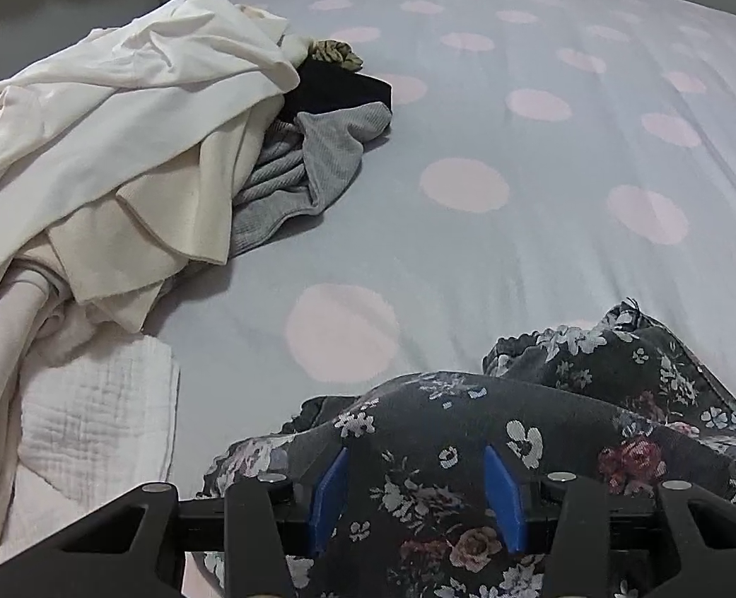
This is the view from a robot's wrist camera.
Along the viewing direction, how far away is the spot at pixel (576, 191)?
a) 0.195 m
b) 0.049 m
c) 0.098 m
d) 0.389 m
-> d
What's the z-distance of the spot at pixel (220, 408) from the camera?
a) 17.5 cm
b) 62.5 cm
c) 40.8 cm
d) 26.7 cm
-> d
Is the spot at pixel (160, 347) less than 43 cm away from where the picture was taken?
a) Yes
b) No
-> a
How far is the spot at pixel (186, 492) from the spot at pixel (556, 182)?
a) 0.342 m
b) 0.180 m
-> a
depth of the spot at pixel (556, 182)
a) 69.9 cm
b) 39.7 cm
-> b
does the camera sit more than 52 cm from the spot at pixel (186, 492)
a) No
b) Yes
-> a
